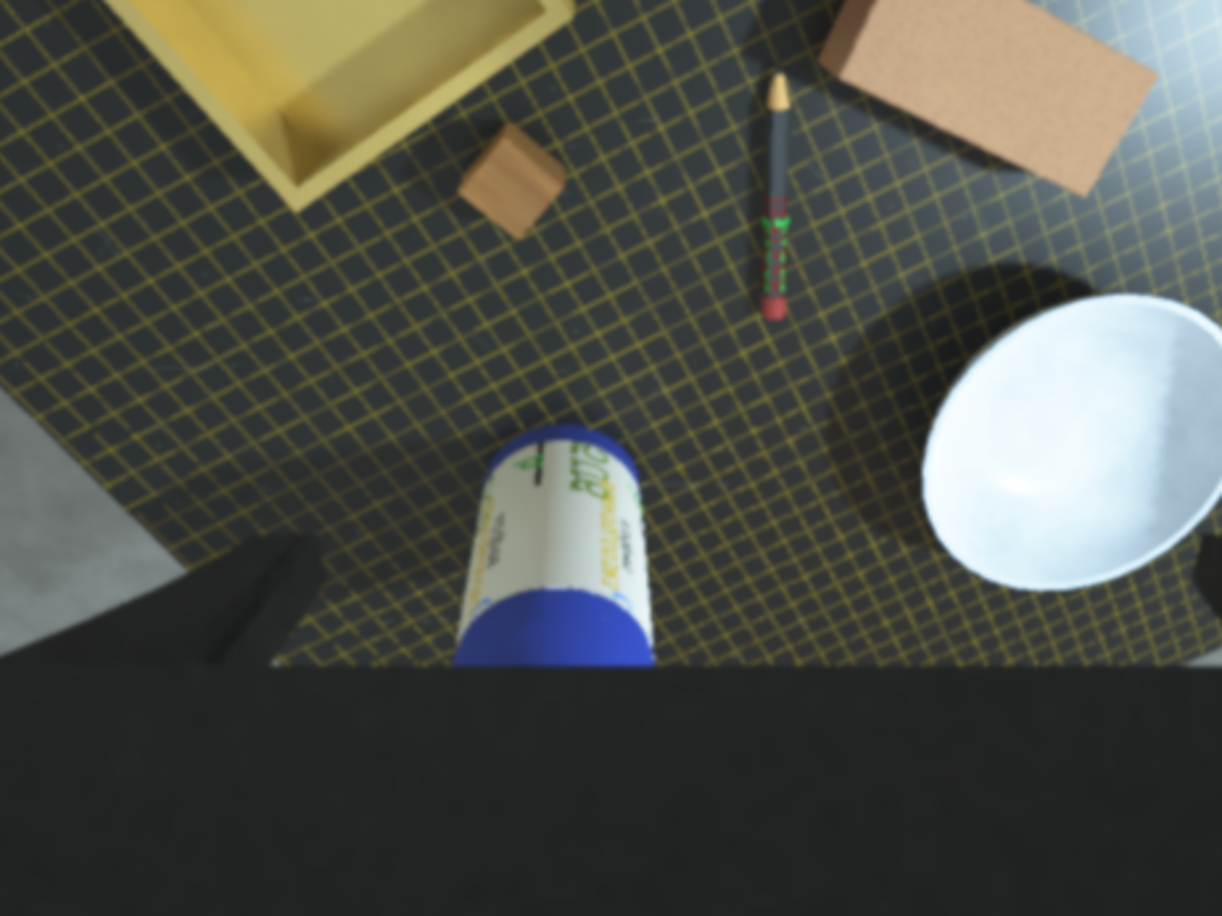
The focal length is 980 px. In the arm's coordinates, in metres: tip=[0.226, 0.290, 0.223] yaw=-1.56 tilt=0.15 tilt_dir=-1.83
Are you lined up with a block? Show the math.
Block: pixel (513, 180)
Spot straight below the gripper: (640, 83)
Error right in the picture ≈ -0.048 m
Error up in the picture ≈ -0.028 m
Picture right, in the arm's axes = (cos(yaw), sin(yaw)) = (cos(-1.56), sin(-1.56)) = (0.011, -1.000)
Picture up, in the arm's axes = (-sin(yaw), cos(yaw)) = (1.000, 0.011)
Move = error right * picture right + error up * picture up = -0.048 * (0.011, -1.000) + (-0.028) * (1.000, 0.011) = (-0.029, 0.048) m
Target = tip + move = (0.226, 0.290) + (-0.029, 0.048) = (0.197, 0.338) m
Length of the move = sqrt((-0.029)^2 + 0.048^2) = 0.056 m
Lined up (within 0.02 m)? 0.056 >= 0.02, so no
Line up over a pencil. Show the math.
Pencil: pixel (774, 199)
Spot straight below the gripper: (640, 83)
Error right in the picture ≈ 0.050 m
Error up in the picture ≈ -0.045 m
Picture right, in the arm's axes = (cos(yaw), sin(yaw)) = (cos(-1.56), sin(-1.56)) = (0.011, -1.000)
Picture up, in the arm's axes = (-sin(yaw), cos(yaw)) = (1.000, 0.011)
Move = error right * picture right + error up * picture up = 0.050 * (0.011, -1.000) + (-0.045) * (1.000, 0.011) = (-0.044, -0.050) m
Target = tip + move = (0.226, 0.290) + (-0.044, -0.050) = (0.182, 0.240) m
Length of the move = sqrt((-0.044)^2 + (-0.050)^2) = 0.067 m
Lined up already (within 0.02 m)? 0.067 >= 0.02, so no
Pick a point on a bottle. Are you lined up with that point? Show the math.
Bottle: pixel (558, 558)
Spot straight below the gripper: (640, 83)
Error right in the picture ≈ -0.042 m
Error up in the picture ≈ -0.144 m
Picture right, in the arm's axes = (cos(yaw), sin(yaw)) = (cos(-1.56), sin(-1.56)) = (0.011, -1.000)
Picture up, in the arm's axes = (-sin(yaw), cos(yaw)) = (1.000, 0.011)
Move = error right * picture right + error up * picture up = -0.042 * (0.011, -1.000) + (-0.144) * (1.000, 0.011) = (-0.144, 0.040) m
Target = tip + move = (0.226, 0.290) + (-0.144, 0.040) = (0.082, 0.330) m
Length of the move = sqrt((-0.144)^2 + 0.040^2) = 0.149 m
Lined up (within 0.02 m)? 0.149 >= 0.02, so no
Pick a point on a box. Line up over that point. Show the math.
Box: pixel (983, 62)
Spot straight below the gripper: (640, 83)
Error right in the picture ≈ 0.119 m
Error up in the picture ≈ 0.010 m
Picture right, in the arm's axes = (cos(yaw), sin(yaw)) = (cos(-1.56), sin(-1.56)) = (0.011, -1.000)
Picture up, in the arm's axes = (-sin(yaw), cos(yaw)) = (1.000, 0.011)
Move = error right * picture right + error up * picture up = 0.119 * (0.011, -1.000) + 0.010 * (1.000, 0.011) = (0.011, -0.119) m
Target = tip + move = (0.226, 0.290) + (0.011, -0.119) = (0.237, 0.171) m
Length of the move = sqrt(0.011^2 + (-0.119)^2) = 0.120 m
Lined up already (within 0.02 m)? 0.120 >= 0.02, so no
